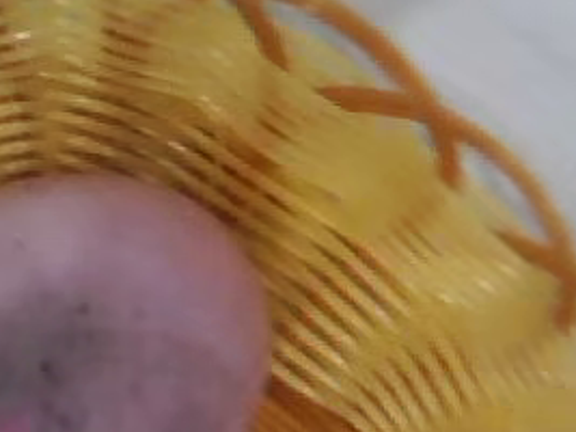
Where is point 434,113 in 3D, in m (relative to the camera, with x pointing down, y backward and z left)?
(-0.019, -0.213, -0.027)

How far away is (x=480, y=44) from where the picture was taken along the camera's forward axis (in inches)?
8.56

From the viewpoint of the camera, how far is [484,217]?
0.221 meters

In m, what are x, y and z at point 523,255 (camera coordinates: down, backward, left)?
(0.008, -0.222, -0.045)

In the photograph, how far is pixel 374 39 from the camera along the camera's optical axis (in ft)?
0.689

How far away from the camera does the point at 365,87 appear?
0.213m

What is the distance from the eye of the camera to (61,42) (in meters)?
0.192

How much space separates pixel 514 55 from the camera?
0.219m

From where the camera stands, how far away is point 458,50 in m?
0.217

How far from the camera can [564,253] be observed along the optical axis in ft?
0.727

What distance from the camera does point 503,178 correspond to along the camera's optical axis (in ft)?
0.727
